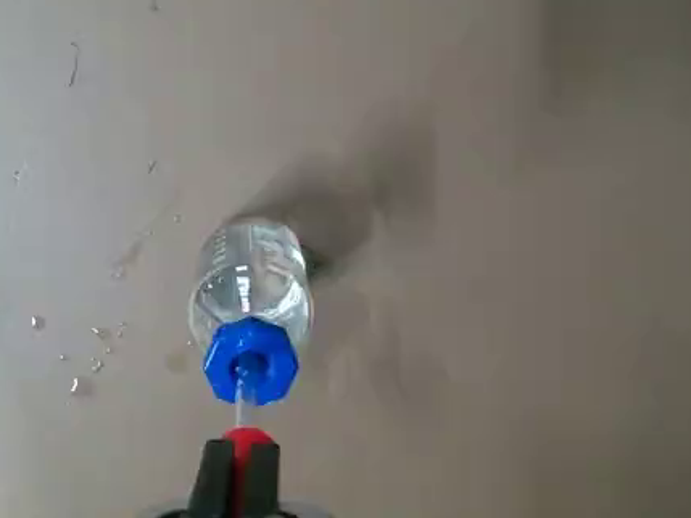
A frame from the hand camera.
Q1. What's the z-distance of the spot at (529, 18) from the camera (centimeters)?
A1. 30.8

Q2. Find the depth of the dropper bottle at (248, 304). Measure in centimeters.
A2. 25.4

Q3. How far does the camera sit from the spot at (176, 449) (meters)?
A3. 0.371

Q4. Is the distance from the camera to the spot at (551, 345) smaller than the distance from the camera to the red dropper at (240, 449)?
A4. no

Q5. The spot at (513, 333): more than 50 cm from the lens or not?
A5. no

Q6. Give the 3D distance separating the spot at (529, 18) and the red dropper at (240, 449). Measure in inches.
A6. 10.1

